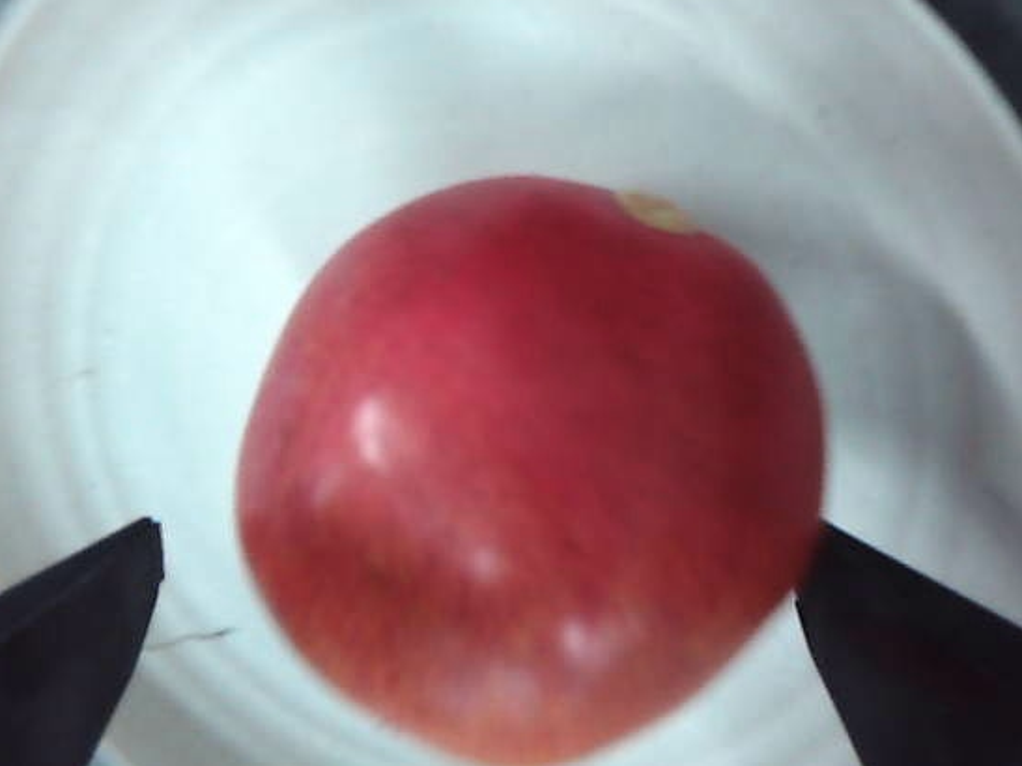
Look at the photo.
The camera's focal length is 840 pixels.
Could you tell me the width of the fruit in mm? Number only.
68
